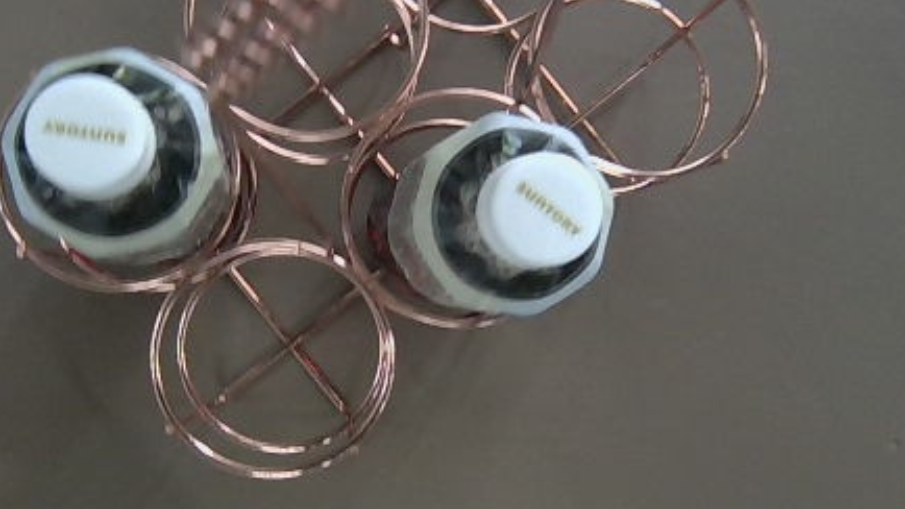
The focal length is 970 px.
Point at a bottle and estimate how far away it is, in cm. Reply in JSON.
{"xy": [501, 215], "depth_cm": 26.7}
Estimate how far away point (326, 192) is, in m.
0.41
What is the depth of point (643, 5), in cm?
41.8
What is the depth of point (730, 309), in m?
0.43
